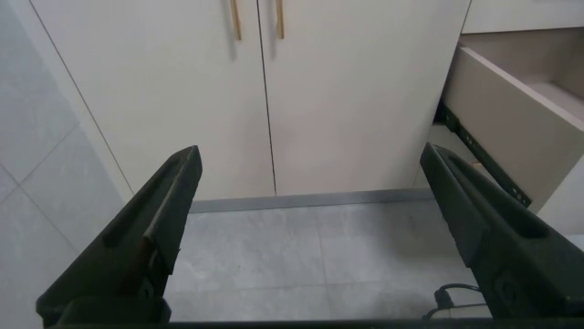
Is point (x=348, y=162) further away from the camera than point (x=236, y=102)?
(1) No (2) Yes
(2) Yes
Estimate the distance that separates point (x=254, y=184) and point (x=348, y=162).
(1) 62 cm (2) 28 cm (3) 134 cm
(2) 28 cm
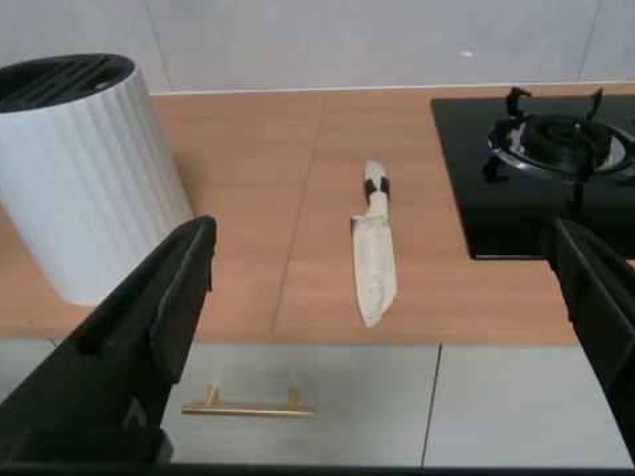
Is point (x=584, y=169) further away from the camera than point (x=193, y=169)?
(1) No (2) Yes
(1) No
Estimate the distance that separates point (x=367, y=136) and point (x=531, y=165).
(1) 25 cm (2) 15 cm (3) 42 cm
(1) 25 cm
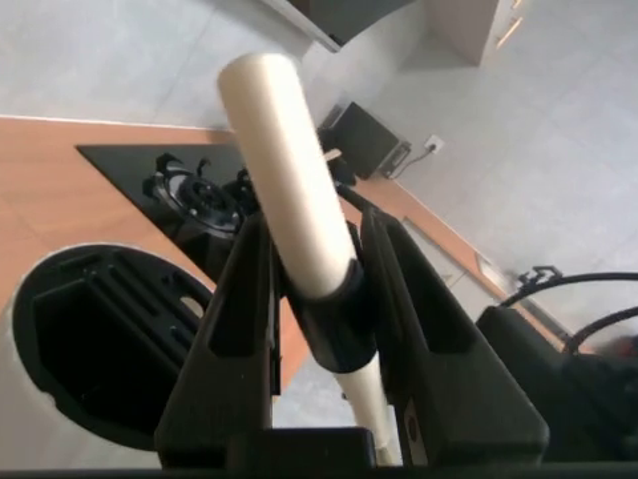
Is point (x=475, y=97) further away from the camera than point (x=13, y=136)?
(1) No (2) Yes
(2) Yes
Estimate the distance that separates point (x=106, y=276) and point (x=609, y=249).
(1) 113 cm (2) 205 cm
(2) 205 cm
